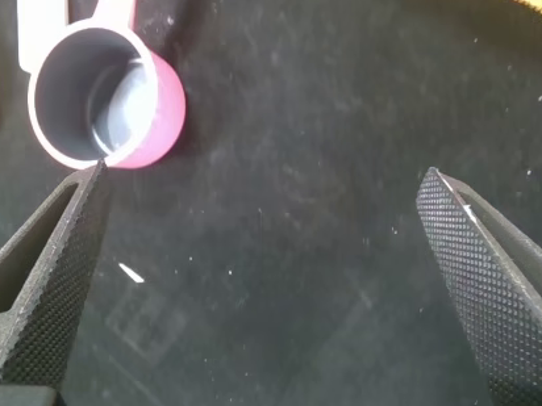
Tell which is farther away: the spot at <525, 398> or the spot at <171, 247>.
spot at <171, 247>
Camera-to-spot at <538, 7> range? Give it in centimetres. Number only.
24.0
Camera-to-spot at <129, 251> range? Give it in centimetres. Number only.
30.1
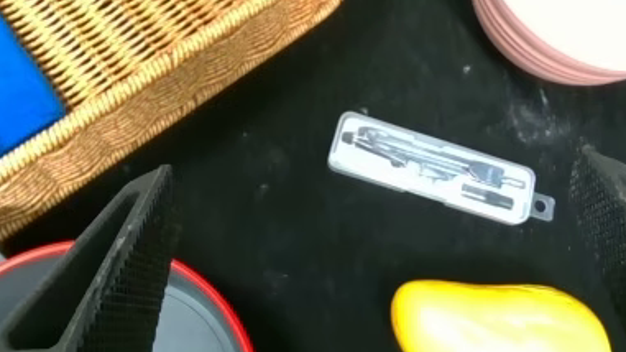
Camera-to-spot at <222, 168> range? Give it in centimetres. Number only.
31.2
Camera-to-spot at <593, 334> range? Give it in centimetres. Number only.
26.7
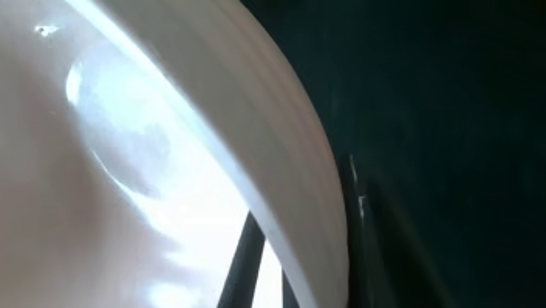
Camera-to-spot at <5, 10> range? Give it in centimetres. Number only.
14.3
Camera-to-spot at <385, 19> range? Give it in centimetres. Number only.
23.4
